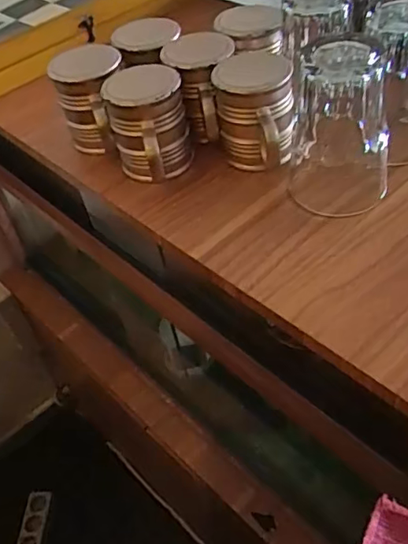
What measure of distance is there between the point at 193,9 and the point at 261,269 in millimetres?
531

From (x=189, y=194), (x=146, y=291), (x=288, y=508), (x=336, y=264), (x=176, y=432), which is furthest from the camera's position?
(x=176, y=432)

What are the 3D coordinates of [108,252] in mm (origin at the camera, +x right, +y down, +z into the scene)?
(-123, -25, 716)

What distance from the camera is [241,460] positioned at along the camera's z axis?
0.795 meters

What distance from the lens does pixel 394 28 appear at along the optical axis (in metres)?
0.448

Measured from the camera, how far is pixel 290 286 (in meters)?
0.432

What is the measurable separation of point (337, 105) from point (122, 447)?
1117 mm

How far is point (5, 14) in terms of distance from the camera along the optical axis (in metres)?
0.776

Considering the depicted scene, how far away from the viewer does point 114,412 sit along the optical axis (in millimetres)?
1387

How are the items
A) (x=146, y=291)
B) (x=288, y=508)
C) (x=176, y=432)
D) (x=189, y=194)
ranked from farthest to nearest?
(x=176, y=432) → (x=288, y=508) → (x=146, y=291) → (x=189, y=194)

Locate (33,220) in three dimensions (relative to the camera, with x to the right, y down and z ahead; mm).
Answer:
(-334, -100, 1097)

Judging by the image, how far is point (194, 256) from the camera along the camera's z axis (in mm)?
474

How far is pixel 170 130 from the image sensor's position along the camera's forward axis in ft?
1.690

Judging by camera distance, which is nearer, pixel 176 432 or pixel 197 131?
pixel 197 131

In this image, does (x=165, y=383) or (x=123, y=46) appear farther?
(x=165, y=383)

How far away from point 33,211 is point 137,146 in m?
0.621

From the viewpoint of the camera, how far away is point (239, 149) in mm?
527

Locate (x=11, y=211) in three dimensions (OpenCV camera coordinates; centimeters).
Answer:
(-37.0, -11.7, 107.8)

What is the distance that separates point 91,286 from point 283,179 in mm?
656

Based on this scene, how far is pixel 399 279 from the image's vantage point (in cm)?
42.3

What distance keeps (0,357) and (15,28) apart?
2.273ft

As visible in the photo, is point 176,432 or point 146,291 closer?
point 146,291

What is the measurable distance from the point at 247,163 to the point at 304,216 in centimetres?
8.8
